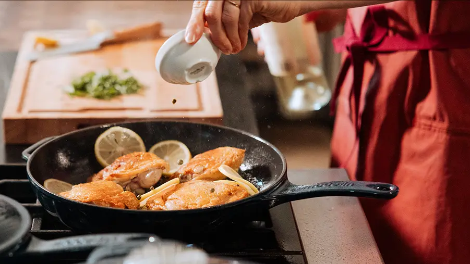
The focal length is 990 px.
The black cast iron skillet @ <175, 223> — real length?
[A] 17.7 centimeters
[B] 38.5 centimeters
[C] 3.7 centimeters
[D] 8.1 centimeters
B
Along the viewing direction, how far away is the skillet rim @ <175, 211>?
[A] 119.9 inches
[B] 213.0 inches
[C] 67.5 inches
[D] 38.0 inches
D
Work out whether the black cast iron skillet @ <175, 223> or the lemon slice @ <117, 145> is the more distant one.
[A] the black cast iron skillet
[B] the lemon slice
B
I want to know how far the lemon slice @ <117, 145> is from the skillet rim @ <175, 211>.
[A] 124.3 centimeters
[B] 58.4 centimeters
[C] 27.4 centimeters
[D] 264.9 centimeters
C
